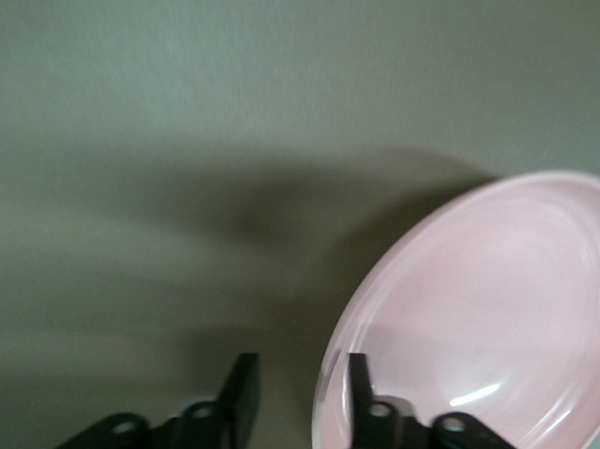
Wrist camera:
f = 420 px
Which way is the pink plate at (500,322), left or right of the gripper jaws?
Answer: Easy: right.
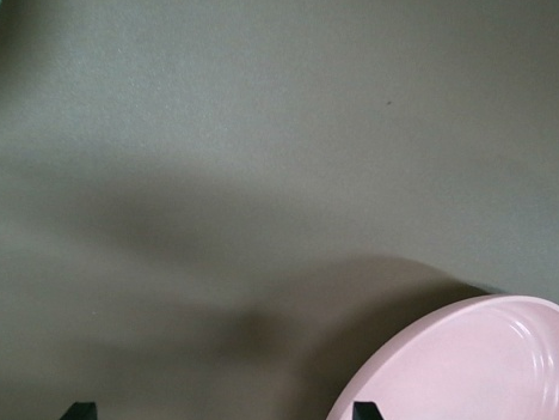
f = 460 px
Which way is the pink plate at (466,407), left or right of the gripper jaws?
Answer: Easy: right.
